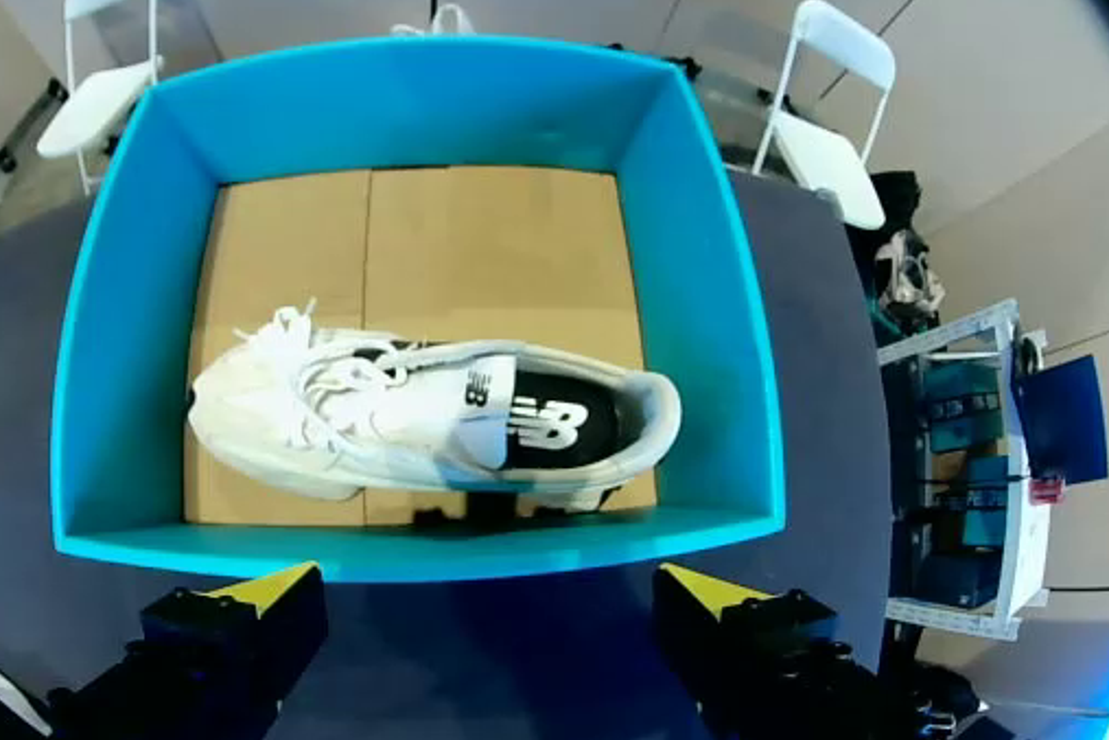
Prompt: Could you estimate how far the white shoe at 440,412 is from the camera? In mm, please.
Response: 212

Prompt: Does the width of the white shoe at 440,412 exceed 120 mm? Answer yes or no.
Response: no

